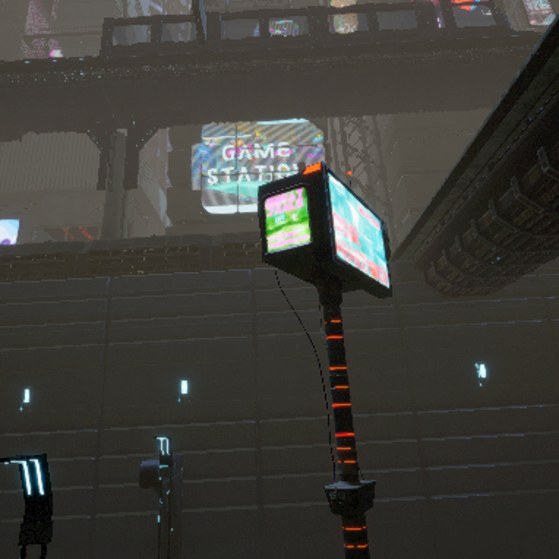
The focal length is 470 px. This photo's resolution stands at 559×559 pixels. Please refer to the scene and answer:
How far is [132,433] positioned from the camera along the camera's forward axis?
18.3 meters

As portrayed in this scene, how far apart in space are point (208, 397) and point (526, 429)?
12.0 m

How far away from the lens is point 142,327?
63.5 feet

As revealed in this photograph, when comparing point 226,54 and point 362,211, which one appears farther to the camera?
point 226,54

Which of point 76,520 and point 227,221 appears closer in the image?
point 76,520

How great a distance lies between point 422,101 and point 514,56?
526cm

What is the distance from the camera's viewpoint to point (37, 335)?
19.3 meters

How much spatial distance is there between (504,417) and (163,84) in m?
22.4

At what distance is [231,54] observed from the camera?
23647 millimetres

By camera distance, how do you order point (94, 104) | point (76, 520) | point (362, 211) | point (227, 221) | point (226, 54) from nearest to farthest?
point (362, 211) → point (76, 520) → point (226, 54) → point (94, 104) → point (227, 221)

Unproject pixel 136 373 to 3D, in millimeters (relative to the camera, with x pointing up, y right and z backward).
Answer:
(-3649, -5710, -19087)

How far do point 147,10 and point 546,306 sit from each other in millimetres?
55992

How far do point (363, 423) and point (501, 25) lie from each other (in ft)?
72.7

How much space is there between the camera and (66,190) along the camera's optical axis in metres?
37.2

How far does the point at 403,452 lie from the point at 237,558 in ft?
22.6

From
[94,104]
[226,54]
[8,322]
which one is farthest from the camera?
[94,104]

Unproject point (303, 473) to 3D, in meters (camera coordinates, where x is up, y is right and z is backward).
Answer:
(-6.98, 0.86, -18.13)

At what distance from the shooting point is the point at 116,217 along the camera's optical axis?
2402 centimetres

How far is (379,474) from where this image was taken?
18.0m

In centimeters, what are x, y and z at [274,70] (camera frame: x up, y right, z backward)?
(1128, -29, -2407)

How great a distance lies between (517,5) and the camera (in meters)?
48.1

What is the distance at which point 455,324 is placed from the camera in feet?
64.1

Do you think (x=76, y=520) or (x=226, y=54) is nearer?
(x=76, y=520)
